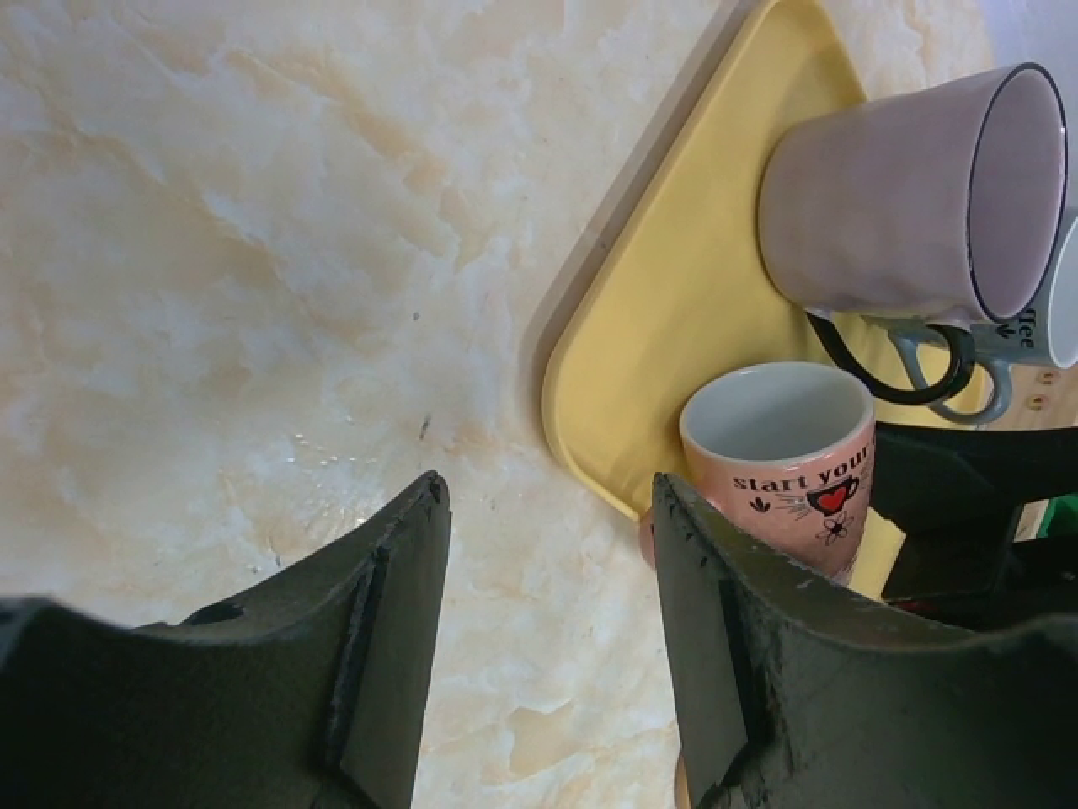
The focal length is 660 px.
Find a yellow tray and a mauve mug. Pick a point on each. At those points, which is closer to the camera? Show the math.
Yellow tray: at (679, 310), depth ≈ 25.9 cm
Mauve mug: at (912, 206), depth ≈ 21.2 cm
Comparison: 21.2 < 25.9
Answer: mauve mug
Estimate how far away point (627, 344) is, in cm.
24.5
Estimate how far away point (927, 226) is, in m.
0.209
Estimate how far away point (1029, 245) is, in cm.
25.2
